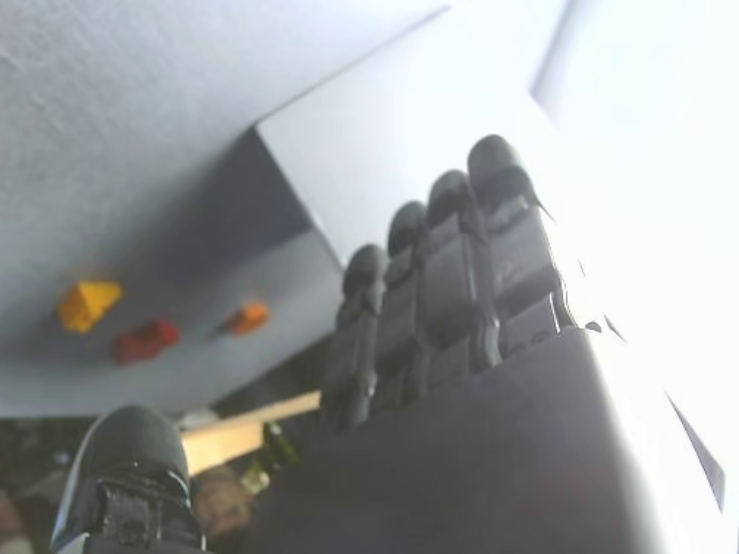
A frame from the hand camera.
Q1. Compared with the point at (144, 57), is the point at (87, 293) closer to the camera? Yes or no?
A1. no

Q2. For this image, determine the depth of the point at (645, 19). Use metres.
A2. approx. 0.352 m

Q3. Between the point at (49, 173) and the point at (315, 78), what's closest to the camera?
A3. the point at (49, 173)

